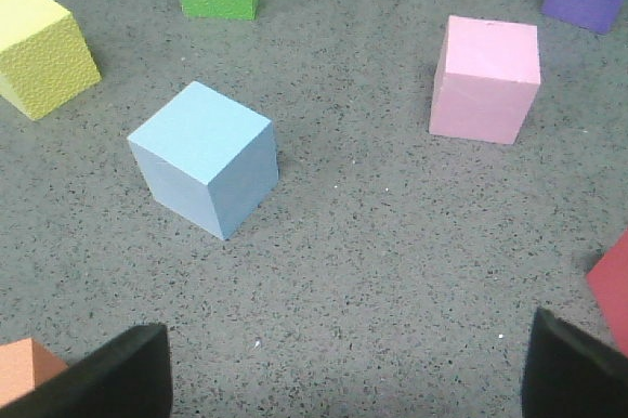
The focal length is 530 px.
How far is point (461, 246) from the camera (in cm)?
34.6
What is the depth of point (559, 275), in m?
0.34
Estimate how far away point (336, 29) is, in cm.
45.8
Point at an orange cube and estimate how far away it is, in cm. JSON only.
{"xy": [27, 364], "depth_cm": 23.4}
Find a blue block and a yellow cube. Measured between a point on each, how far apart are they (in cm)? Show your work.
Blue block: at (206, 151), depth ≈ 30.3 cm
Yellow cube: at (47, 64), depth ≈ 37.1 cm
Gap in the image plane ≈ 14.6 cm
Depth gap = 37.1 - 30.3 = 6.8 cm
Straight-line distance = √(gap in the image plane² + depth gap²) = √(14.6² + 6.8²) = 16.1 cm
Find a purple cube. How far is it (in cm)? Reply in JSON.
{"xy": [596, 13], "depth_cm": 45.6}
